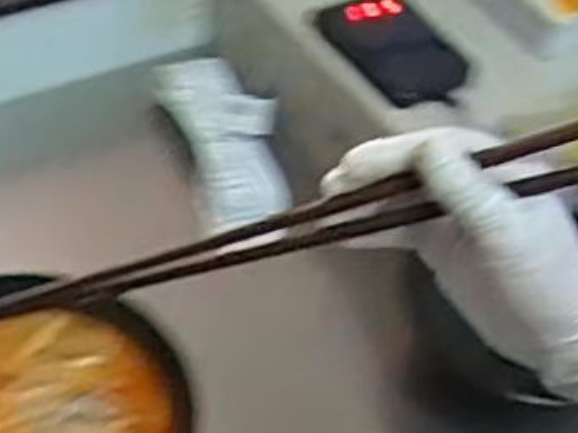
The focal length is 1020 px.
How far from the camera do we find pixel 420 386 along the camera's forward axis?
0.725 meters

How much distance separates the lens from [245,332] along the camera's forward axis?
669 mm

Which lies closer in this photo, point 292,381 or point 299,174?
point 292,381

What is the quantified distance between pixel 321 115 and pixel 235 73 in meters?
0.085

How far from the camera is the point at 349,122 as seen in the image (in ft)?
3.007

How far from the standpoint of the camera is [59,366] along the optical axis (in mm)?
665

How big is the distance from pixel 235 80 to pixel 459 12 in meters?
0.198

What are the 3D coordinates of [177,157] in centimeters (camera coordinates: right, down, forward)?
(-9.1, -4.8, 84.1)

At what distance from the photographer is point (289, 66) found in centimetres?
88.3

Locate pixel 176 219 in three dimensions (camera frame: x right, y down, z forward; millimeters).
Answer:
(-94, 3, 853)

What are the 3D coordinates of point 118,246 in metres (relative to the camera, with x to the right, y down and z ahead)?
(-0.147, 0.026, 0.881)

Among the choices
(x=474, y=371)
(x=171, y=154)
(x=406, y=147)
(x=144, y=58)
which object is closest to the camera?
(x=406, y=147)

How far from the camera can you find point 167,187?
843 mm

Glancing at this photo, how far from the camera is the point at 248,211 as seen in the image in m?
0.853

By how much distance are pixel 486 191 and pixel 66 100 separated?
0.605m

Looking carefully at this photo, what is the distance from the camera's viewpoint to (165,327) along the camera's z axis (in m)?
0.663

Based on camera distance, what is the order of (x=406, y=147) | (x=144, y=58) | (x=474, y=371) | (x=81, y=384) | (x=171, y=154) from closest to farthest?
(x=406, y=147) < (x=81, y=384) < (x=474, y=371) < (x=171, y=154) < (x=144, y=58)

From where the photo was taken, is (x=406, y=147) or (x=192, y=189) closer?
(x=406, y=147)

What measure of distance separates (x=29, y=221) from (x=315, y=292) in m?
0.328

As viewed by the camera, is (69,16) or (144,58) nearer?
(69,16)

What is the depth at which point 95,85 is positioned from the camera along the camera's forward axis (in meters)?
0.961

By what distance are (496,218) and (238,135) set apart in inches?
18.32

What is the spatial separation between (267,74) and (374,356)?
0.294m
